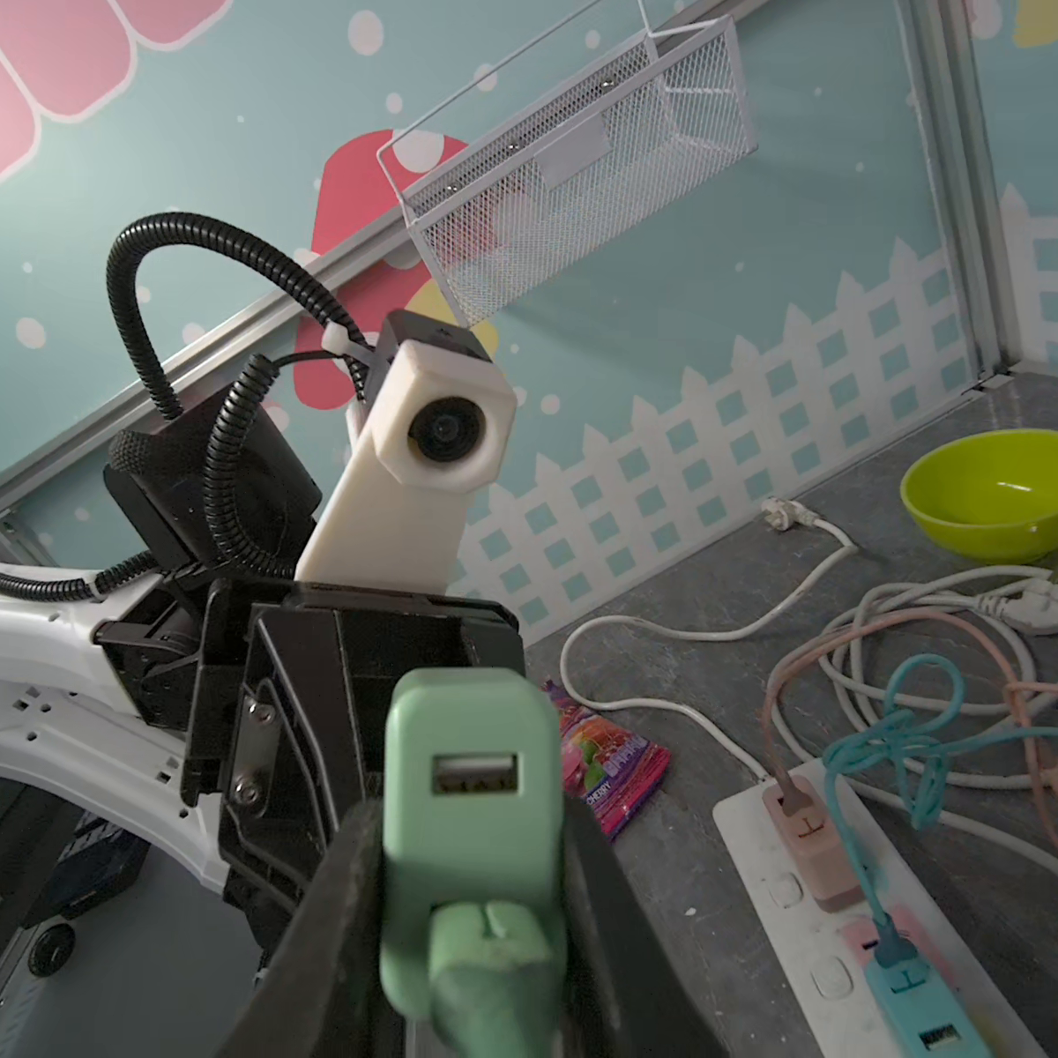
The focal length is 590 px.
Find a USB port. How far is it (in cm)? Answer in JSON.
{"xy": [473, 773], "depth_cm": 8.8}
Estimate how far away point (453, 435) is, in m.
0.163
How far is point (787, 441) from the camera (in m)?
0.675
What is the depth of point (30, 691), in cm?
38.0
